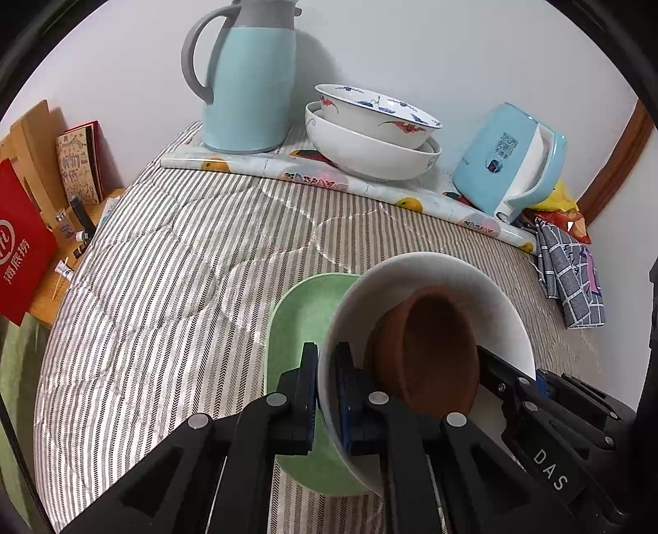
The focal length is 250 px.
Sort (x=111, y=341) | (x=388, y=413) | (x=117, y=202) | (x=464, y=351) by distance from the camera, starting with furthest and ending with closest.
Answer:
(x=117, y=202) > (x=111, y=341) > (x=464, y=351) > (x=388, y=413)

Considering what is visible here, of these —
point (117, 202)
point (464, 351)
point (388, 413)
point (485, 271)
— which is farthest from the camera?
point (485, 271)

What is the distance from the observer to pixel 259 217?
248 mm

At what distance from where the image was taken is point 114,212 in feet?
0.69

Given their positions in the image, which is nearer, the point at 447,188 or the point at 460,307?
the point at 460,307

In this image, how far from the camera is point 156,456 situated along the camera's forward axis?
0.05m

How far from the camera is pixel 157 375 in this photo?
14.9 centimetres

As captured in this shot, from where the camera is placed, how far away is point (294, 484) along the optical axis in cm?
13.2

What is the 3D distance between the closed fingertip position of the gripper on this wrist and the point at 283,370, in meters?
0.03

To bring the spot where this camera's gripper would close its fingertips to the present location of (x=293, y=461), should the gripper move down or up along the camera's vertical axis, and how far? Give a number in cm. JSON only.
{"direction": "down", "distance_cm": 6.1}

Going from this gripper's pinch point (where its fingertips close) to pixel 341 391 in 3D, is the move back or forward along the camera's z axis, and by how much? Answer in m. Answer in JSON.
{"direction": "back", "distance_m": 0.046}

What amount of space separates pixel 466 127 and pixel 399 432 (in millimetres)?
518

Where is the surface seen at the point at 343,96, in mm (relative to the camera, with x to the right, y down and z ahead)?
(29, -297, 312)

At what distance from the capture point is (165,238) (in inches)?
8.35

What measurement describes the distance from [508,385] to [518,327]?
36mm

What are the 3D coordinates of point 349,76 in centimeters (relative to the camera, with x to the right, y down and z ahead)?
(4.1, -34.3, 30.6)

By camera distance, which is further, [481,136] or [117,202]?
[481,136]

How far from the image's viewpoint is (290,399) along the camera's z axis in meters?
0.08

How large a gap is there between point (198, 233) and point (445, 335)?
0.23m

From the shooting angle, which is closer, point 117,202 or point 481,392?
point 481,392

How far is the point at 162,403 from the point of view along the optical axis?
140 mm

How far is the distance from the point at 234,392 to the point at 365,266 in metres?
0.16

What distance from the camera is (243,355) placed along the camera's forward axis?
176 millimetres

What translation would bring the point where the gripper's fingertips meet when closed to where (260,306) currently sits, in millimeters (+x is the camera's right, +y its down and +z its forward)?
(-52, -18, 69)

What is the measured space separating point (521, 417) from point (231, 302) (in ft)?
0.68

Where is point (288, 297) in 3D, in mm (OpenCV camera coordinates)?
(-23, 7, 160)

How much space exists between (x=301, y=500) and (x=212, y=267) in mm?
201
